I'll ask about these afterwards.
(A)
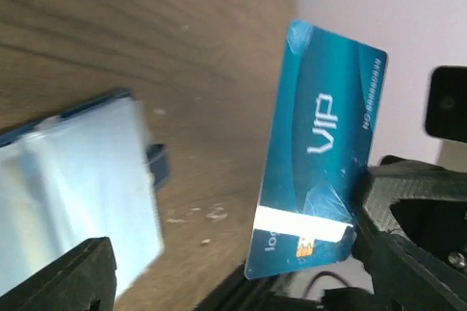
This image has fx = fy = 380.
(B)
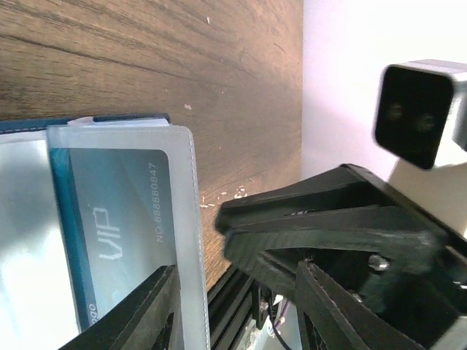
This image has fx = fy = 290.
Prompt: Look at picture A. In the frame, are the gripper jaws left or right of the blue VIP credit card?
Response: Left.

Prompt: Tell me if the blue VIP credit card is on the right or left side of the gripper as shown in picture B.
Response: Left.

